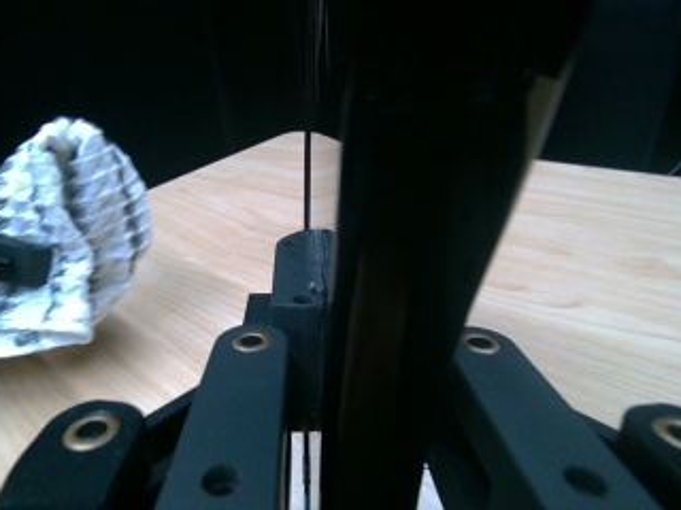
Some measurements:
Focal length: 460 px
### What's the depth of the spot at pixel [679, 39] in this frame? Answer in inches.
49.8

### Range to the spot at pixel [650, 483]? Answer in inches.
2.2

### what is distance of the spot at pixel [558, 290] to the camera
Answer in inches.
12.0

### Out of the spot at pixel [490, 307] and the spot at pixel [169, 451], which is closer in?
spot at pixel [169, 451]

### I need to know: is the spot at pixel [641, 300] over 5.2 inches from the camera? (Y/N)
Y

